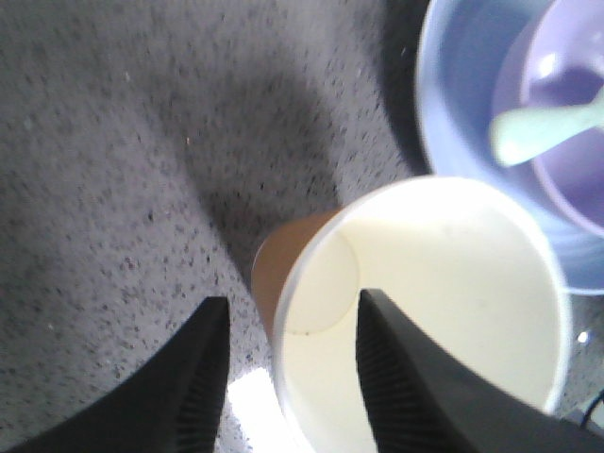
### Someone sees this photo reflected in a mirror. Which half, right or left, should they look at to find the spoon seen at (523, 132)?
left

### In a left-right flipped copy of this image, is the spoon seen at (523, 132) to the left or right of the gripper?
left

